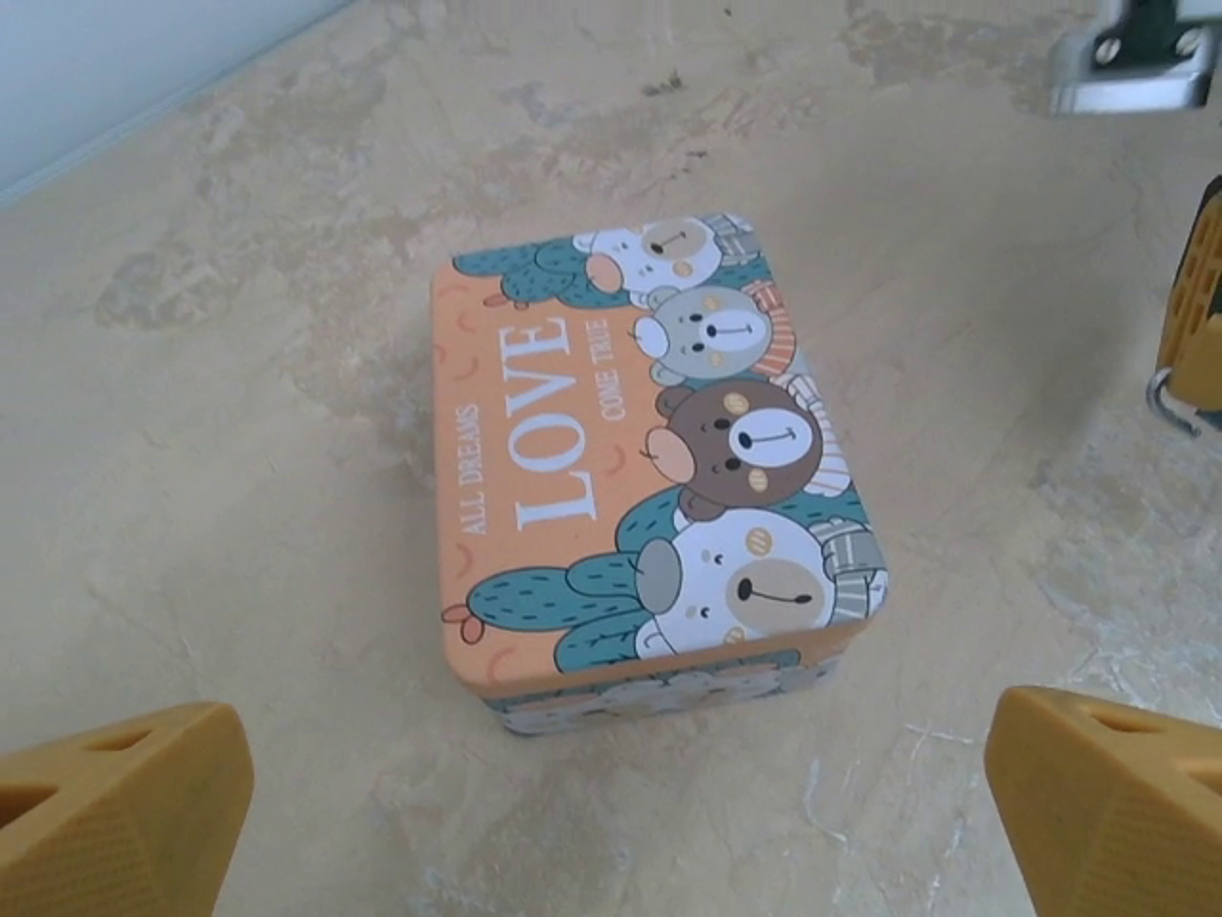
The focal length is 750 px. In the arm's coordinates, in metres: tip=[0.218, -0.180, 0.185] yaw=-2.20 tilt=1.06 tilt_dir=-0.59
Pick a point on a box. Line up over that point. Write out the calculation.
Box: pixel (655, 539)
Spot straight below the gripper: (660, 876)
Error right in the picture ≈ 0.004 m
Error up in the picture ≈ 0.082 m
Picture right, in the arm's axes = (cos(yaw), sin(yaw)) = (cos(-2.20), sin(-2.20)) = (-0.589, -0.808)
Picture up, in the arm's axes = (-sin(yaw), cos(yaw)) = (0.808, -0.589)
Move = error right × picture right + error up × picture up = 0.004 × (-0.589, -0.808) + 0.082 × (0.808, -0.589) = (0.064, -0.052) m
Goal = tip + move = (0.218, -0.180) + (0.064, -0.052) = (0.282, -0.232) m
Length of the move = √(0.064² + (-0.052)²) = 0.082 m
Already lined up (within 0.02 m)? 0.082 ≥ 0.02, so no
